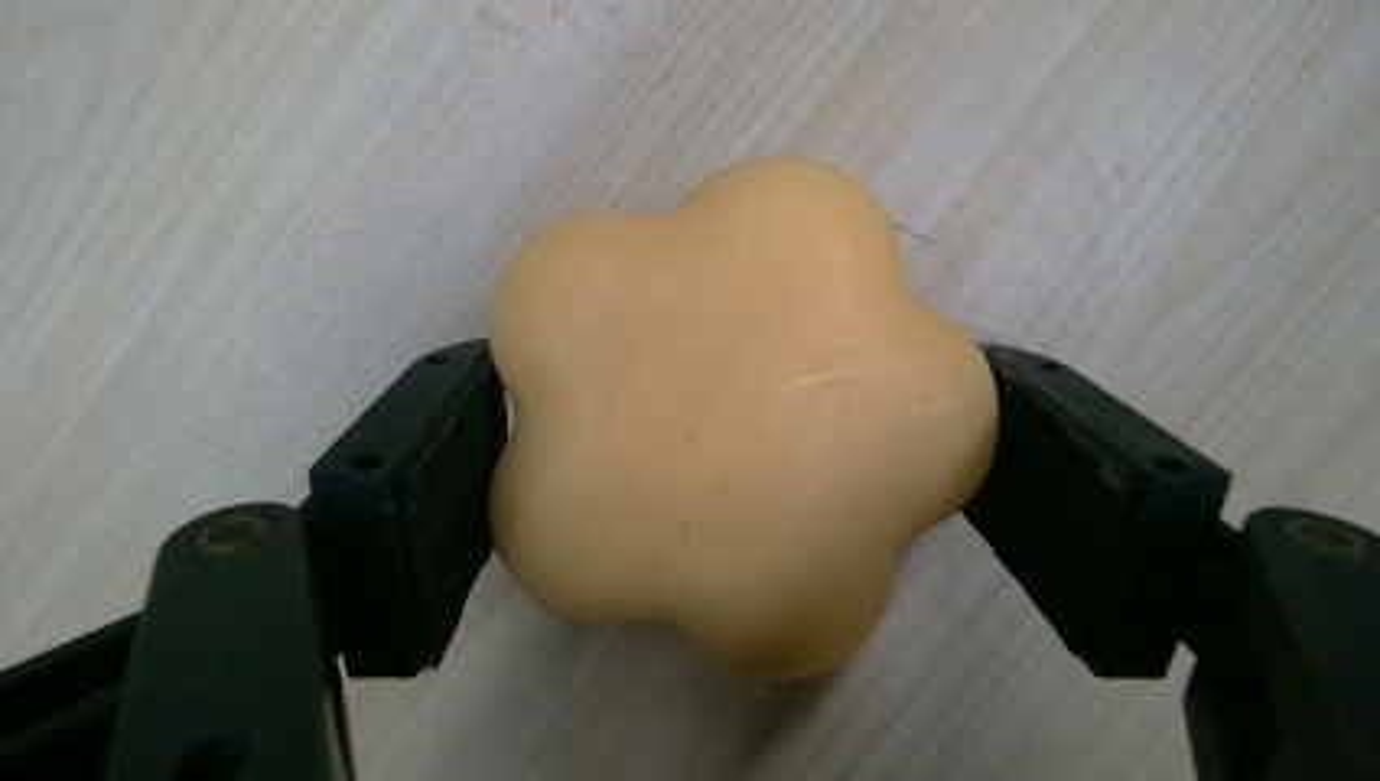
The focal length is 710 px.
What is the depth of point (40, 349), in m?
0.114
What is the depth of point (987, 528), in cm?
9.5
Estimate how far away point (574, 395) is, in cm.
8.1
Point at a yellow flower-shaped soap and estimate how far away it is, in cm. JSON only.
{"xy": [753, 401], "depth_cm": 7.9}
